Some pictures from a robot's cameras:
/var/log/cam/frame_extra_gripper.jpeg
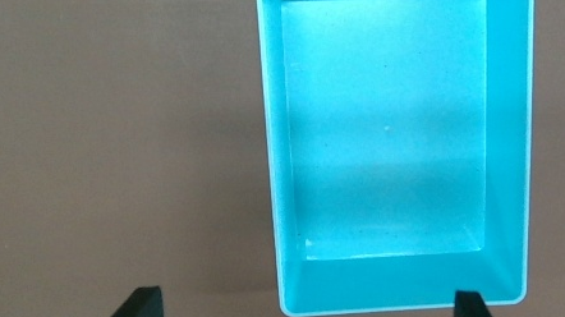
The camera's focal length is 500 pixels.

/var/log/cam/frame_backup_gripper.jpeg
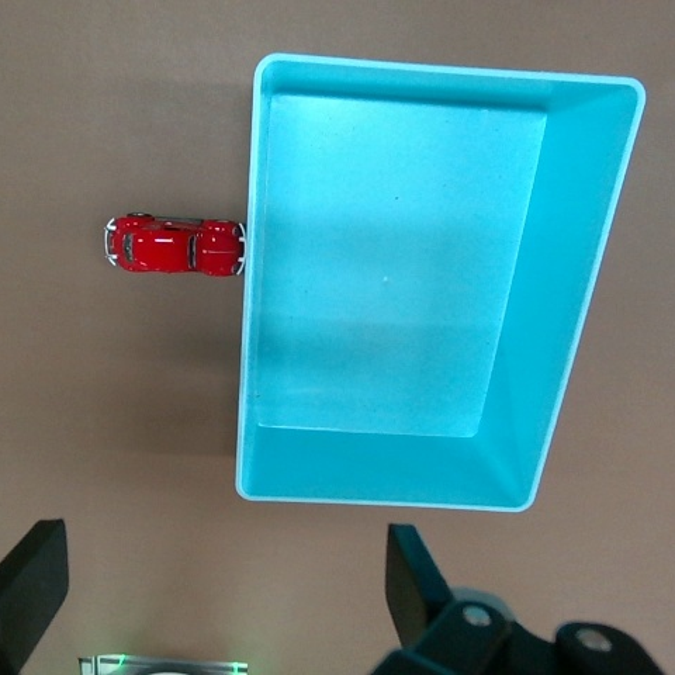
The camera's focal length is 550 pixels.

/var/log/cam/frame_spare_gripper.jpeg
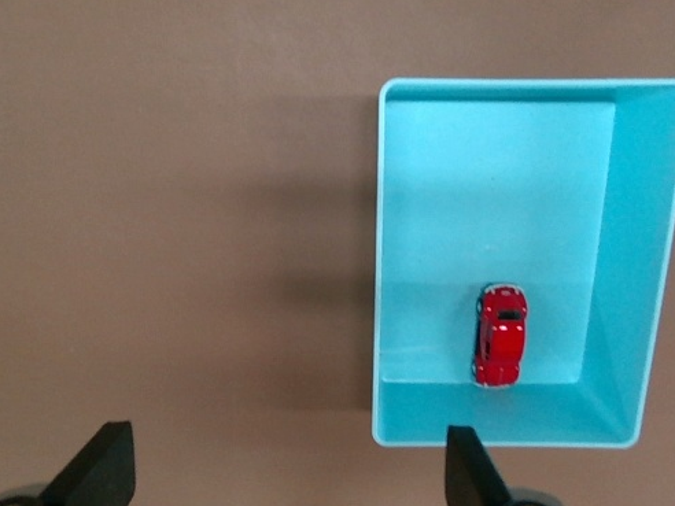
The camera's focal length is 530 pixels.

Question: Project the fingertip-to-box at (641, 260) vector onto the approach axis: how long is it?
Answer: Estimated 30.1 centimeters.

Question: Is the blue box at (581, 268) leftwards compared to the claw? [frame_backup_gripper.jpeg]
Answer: No.

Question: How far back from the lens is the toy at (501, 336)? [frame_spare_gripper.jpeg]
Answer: Estimated at 52.1 centimeters.

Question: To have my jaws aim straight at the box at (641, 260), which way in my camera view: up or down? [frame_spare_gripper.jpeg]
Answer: Go up to aim at the box at (641, 260).

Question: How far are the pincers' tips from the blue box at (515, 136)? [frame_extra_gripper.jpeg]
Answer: Around 35.9 centimeters, I'd say.

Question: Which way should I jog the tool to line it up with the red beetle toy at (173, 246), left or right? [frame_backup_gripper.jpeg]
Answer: Left, no doubt.

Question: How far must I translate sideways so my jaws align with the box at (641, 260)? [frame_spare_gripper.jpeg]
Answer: 28.8 centimeters right to line up with the box at (641, 260).

